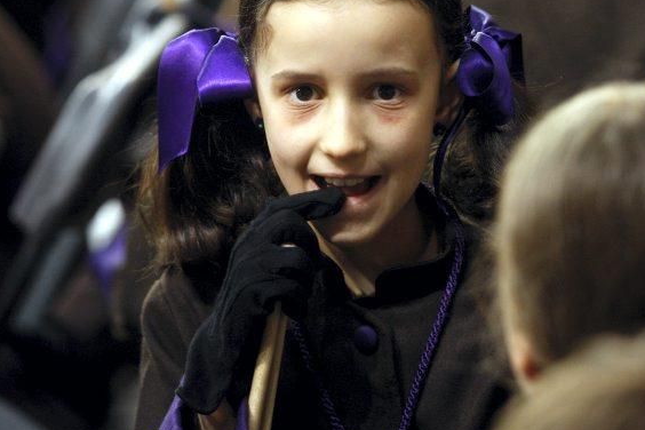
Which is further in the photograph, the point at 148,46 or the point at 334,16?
the point at 148,46

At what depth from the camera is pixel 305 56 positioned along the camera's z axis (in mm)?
2491

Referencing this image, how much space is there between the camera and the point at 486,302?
2.66m

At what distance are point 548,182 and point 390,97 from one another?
0.67 meters

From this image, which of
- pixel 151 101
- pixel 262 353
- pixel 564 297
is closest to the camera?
pixel 564 297

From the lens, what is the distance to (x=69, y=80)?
7.32m

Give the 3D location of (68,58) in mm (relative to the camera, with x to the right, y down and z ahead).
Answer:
(-734, -450, 7861)

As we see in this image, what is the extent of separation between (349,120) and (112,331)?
9.66ft

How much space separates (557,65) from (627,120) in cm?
199

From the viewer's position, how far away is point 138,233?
3.84 metres

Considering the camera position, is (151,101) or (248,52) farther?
(151,101)

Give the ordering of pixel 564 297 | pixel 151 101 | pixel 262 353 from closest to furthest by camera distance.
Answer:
pixel 564 297
pixel 262 353
pixel 151 101

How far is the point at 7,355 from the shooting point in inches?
207

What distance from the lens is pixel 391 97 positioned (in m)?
2.54

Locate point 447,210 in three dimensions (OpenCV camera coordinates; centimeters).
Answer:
(13, 0, 279)

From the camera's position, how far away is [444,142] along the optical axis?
2.70 meters

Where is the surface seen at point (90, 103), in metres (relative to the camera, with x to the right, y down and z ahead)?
(-0.42, -0.20, 4.99)

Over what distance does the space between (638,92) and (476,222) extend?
88 centimetres

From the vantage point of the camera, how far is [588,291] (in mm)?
1839

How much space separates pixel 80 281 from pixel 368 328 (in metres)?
2.87

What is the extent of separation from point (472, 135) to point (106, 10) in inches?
194

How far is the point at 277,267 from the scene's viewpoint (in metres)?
2.42

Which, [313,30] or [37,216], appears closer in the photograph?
[313,30]
